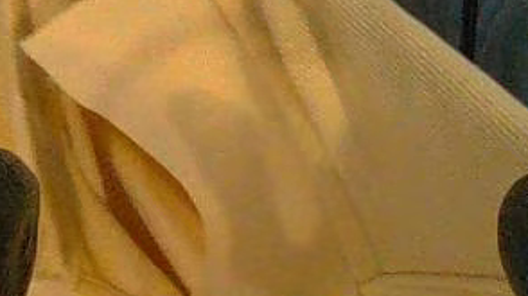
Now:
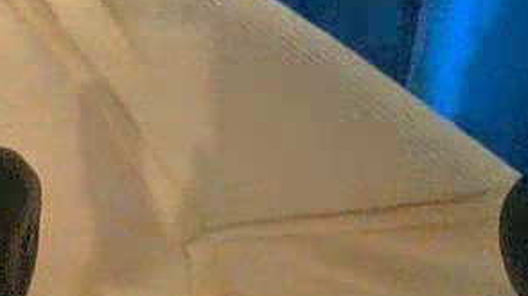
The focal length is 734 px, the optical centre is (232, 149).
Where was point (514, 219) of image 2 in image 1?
on the gripper
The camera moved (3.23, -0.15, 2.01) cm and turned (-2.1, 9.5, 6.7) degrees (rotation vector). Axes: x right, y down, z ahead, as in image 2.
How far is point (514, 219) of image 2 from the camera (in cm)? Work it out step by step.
Match in image 1: it moves with the camera, so can't triangulate
Depth by eye ≈ 9.6 cm
